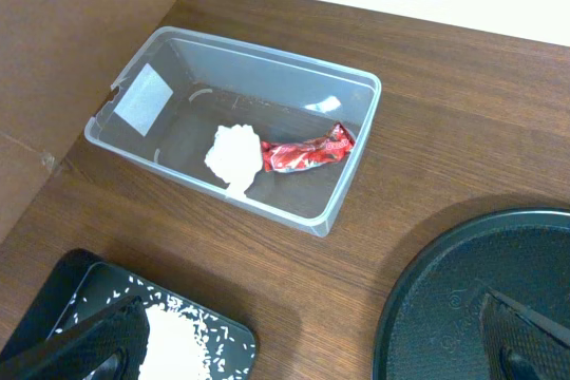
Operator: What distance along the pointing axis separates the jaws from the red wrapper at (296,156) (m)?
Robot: 0.336 m
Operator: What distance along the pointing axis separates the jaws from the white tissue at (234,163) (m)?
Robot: 0.343 m
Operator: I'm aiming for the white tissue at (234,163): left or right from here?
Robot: left
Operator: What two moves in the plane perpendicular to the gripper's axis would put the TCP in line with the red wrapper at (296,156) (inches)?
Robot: left: 1.0 in and down: 3.1 in
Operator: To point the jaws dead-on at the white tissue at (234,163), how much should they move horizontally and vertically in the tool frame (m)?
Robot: left: 0.106 m and down: 0.090 m
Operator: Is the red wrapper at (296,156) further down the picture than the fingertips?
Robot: no
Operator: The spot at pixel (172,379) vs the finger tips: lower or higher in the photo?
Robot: lower
